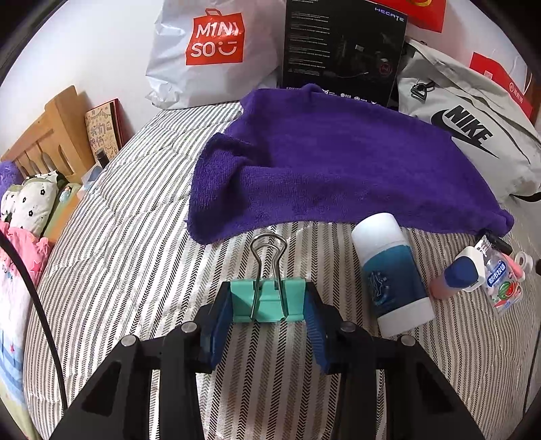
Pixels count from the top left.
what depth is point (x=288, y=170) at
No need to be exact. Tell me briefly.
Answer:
The camera is 0.13 m from point (x=288, y=170).
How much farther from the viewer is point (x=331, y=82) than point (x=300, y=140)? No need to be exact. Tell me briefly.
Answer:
Something like 0.07 m.
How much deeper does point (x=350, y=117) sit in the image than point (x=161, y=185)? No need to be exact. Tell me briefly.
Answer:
Something like 0.07 m.
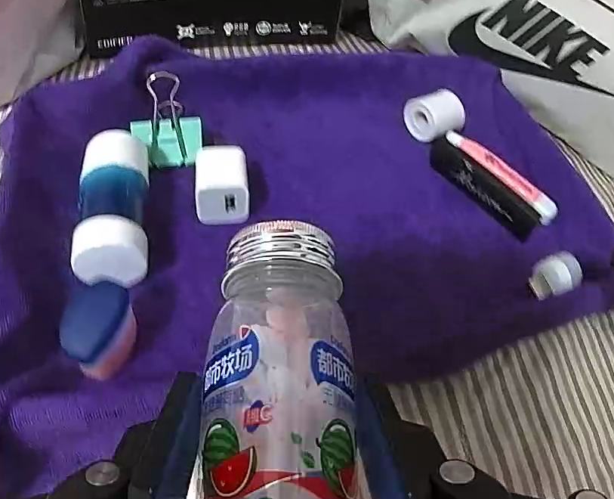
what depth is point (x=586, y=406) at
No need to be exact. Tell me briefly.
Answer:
The camera is 0.21 m from point (x=586, y=406).
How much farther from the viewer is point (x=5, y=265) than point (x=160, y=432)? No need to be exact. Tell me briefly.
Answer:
Something like 0.09 m.
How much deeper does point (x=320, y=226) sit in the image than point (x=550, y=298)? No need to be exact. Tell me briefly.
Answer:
Something like 0.05 m.
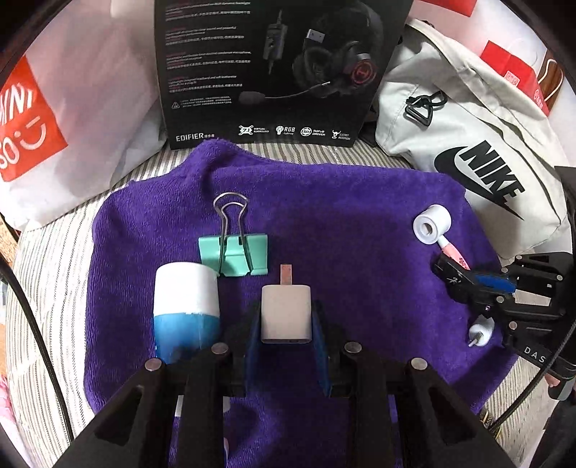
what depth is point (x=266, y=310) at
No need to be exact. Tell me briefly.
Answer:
The camera is 0.11 m from point (x=266, y=310).
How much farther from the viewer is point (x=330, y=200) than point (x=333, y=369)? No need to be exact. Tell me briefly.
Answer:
Something like 0.10 m.
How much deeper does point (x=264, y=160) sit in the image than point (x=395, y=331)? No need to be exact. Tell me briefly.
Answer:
Something like 0.02 m.
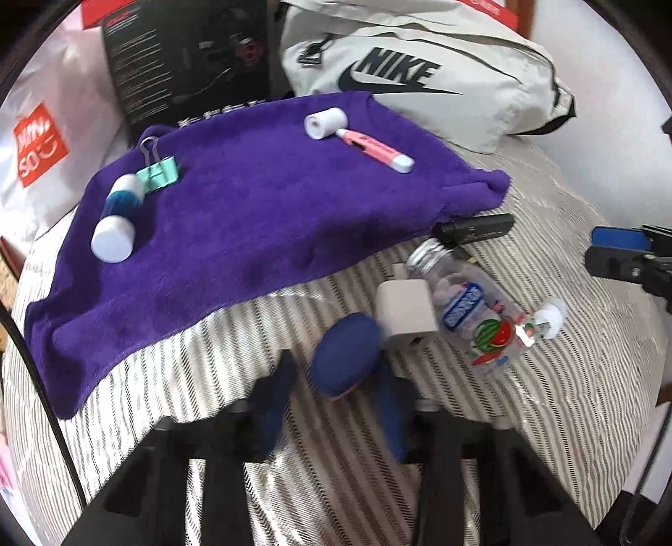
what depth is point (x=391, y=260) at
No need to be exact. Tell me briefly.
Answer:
The camera is 0.16 m from point (x=391, y=260).
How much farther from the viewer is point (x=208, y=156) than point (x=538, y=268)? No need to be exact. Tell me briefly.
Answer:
Something like 0.05 m.
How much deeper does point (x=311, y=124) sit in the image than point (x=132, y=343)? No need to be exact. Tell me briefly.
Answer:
Something like 0.11 m.
